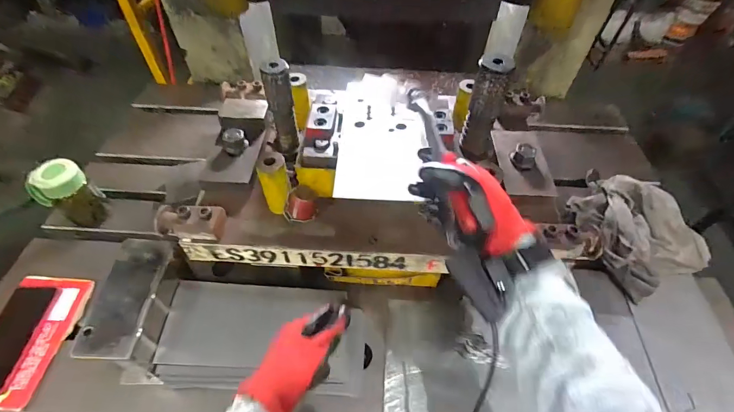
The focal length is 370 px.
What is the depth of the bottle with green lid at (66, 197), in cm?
67.3
